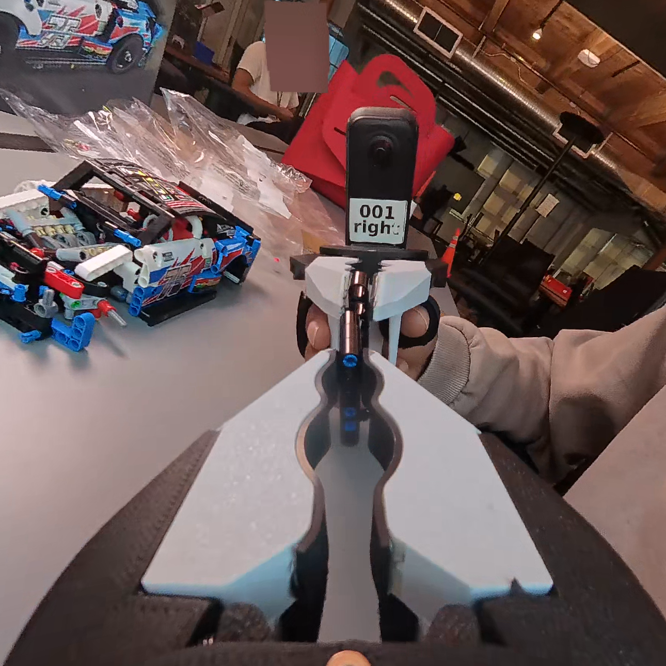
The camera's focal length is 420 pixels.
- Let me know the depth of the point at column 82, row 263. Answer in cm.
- 26.7 centimetres.
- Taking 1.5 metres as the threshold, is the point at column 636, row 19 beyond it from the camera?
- Yes.
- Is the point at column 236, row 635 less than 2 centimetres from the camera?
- No.
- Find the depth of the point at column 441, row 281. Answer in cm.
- 24.1 centimetres.
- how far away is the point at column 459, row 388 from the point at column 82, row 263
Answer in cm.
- 28.8 centimetres.
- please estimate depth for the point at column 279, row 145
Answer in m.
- 1.588 metres.
